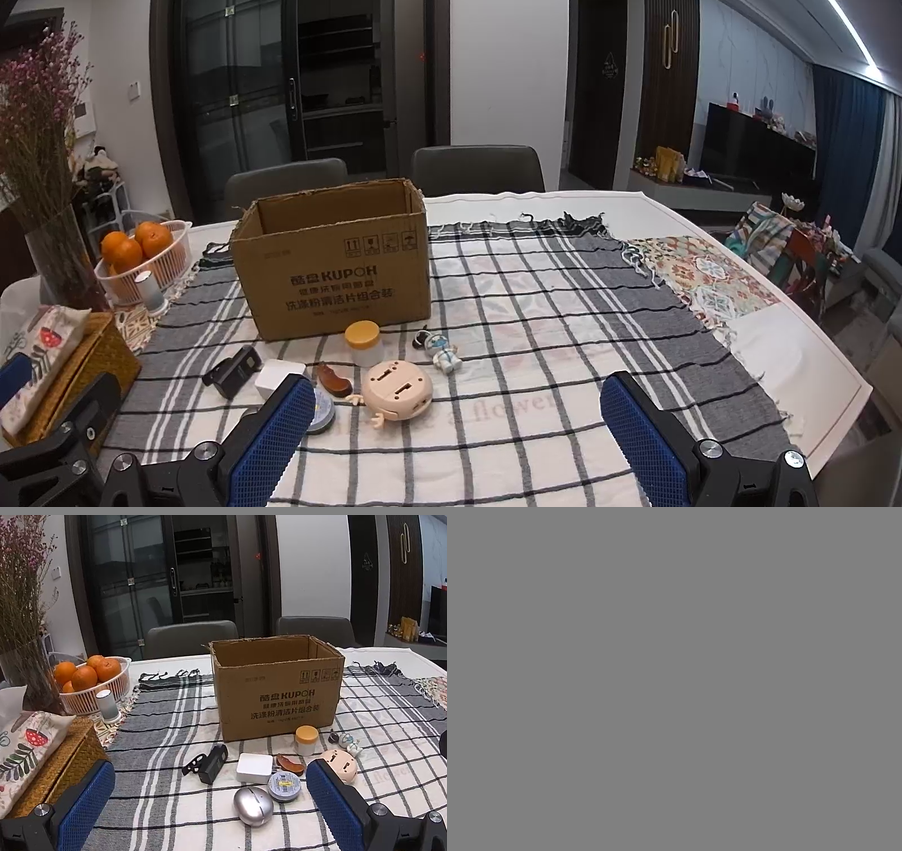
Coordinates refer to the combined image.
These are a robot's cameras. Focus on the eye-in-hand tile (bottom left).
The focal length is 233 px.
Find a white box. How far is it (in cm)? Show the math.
Pixel: (255, 767)
Opposite edges: (236, 767), (272, 770)
Size in pixels = √((272 - 236)² + (770 - 767)²) = 36 px
True size ≈ 5.5 cm
Depth = focal length × true size / size in pixels = 233 × 5.5 / 36 = 35.6 cm
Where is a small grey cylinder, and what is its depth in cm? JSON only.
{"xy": [109, 707], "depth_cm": 50.7}
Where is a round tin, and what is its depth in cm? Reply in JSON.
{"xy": [285, 786], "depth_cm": 30.3}
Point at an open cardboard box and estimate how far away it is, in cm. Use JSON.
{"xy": [277, 687], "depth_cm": 37.5}
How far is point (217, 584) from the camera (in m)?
3.487
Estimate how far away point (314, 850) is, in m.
0.223
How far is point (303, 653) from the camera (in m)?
0.501
